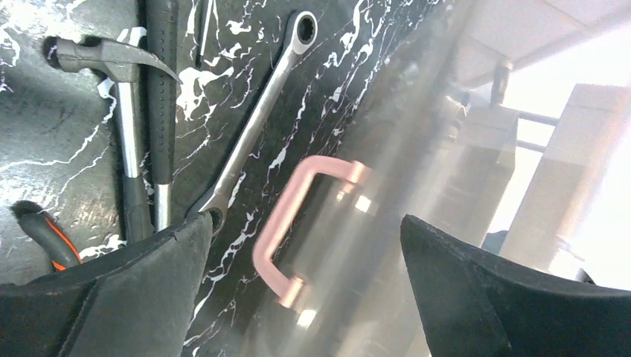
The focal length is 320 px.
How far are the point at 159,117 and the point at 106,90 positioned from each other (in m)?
0.035

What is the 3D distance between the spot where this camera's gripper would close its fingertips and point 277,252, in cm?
26.0

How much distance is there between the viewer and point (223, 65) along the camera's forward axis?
0.259 meters

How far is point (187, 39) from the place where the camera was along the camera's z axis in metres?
0.231

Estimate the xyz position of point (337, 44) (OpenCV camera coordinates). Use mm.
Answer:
(30, -151, 353)

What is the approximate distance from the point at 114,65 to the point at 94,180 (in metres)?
0.080

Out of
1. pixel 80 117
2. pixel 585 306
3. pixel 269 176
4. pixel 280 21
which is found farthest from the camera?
pixel 269 176

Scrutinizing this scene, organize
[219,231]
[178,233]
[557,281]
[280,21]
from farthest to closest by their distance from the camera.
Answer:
[219,231] → [280,21] → [178,233] → [557,281]

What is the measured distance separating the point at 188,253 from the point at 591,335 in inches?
4.55

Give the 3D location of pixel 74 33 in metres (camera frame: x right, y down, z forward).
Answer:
(-0.135, -0.085, 0.182)

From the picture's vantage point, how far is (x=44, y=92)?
0.181 m

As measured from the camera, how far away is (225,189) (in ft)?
0.958

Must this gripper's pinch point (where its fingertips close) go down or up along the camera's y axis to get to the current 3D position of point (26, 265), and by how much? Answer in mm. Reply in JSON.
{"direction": "down", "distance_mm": 35}

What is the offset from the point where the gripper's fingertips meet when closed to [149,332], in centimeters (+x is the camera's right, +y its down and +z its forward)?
(-4.4, 2.6, -5.7)

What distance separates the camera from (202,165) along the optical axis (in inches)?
10.90

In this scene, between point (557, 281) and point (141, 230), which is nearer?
point (557, 281)

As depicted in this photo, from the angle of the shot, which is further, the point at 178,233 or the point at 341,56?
the point at 341,56

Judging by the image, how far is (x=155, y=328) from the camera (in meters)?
0.096

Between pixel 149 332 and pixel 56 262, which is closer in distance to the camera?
pixel 149 332

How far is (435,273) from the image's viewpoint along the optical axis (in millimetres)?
108

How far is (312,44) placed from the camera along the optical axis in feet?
1.066

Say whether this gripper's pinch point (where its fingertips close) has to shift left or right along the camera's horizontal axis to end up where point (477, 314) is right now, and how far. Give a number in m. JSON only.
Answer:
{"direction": "right", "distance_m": 0.045}

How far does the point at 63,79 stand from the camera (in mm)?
185

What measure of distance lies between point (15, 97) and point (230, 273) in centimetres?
24.0

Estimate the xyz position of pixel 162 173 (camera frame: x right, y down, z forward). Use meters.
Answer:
(-0.109, -0.006, 0.237)

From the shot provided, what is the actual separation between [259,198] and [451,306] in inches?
10.47
